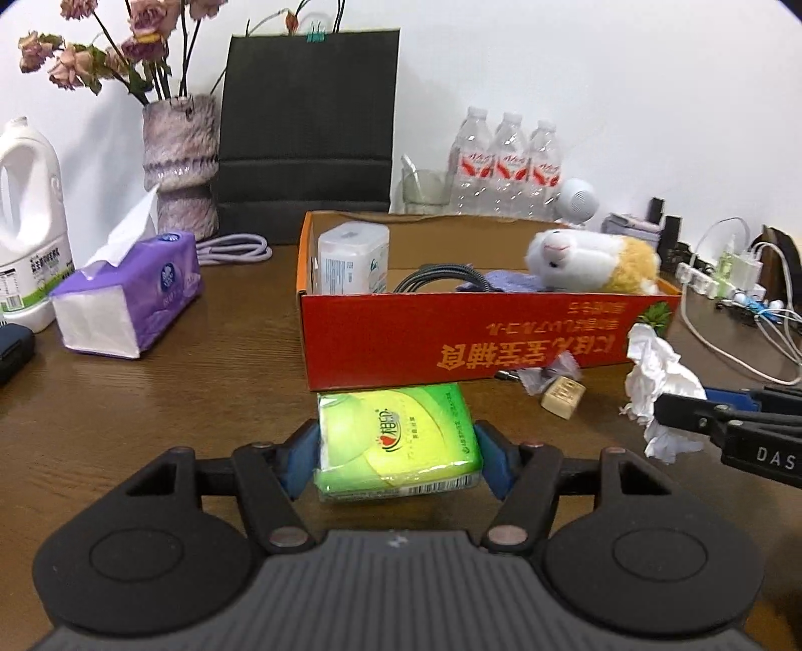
1. Suppose a cable pulls the purple tissue pack at (110, 310) and the green tissue pack at (385, 441) toward the lens at the same speed. Does the purple tissue pack at (110, 310) arrive first?
no
2. In a smallest-to-largest lineup, would putting the black paper bag at (307, 111) before the green tissue pack at (385, 441) be a mistake?
yes
3. For an arm entering from the left edge of the camera's view, which of the purple tissue pack at (110, 310) or the green tissue pack at (385, 441) is first in line?
the purple tissue pack
4. In the horizontal range covered by the green tissue pack at (385, 441) and the purple tissue pack at (110, 310), is the green tissue pack at (385, 441) at the right or left end?
right
5. Would it be accurate to say the purple tissue pack at (110, 310) is farther from the camera than the green tissue pack at (385, 441)?
yes
6. If the green tissue pack at (385, 441) and the black paper bag at (307, 111) were each laid flat in a case, which would need the longer case, the green tissue pack at (385, 441) or the black paper bag at (307, 111)?
the black paper bag
